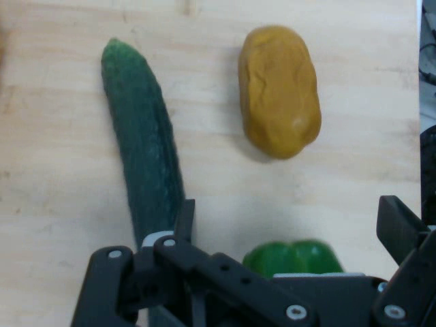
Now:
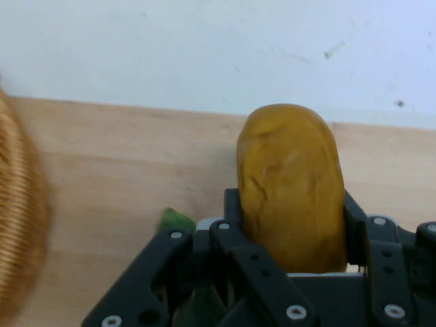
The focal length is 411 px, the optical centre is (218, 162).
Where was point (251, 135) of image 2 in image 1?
moved
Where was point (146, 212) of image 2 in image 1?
[94, 52]
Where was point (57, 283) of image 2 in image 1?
[13, 113]
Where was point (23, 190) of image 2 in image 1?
out of view
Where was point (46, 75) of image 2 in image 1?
out of view
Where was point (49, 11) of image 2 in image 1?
out of view
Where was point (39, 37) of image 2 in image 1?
out of view
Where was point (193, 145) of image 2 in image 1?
out of view
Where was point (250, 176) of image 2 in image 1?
moved
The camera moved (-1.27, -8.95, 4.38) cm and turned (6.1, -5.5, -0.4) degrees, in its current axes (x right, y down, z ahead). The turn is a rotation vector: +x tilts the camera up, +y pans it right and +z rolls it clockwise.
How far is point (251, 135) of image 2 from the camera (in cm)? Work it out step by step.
In image 1: it moved, so can't triangulate
Depth: about 17.8 cm
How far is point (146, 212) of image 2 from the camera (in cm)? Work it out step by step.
In image 1: (94, 52)
Lens distortion: small
With the camera's turn undone = (94, 52) rotated by (-6.1, 5.5, 0.4) degrees = (139, 99)
Shift in y = 99 - 212 = -113 px
Pixels from centre = 99 - 162 = -63 px
Depth = (focal length * move down - pixels from centre * move ahead) / shift = (411 * (-8.95) - (-63) * 4.38) / (-113) = (-3678.45 - (-275.94)) / (-113) = -3402.51 / (-113) = 30.1 cm
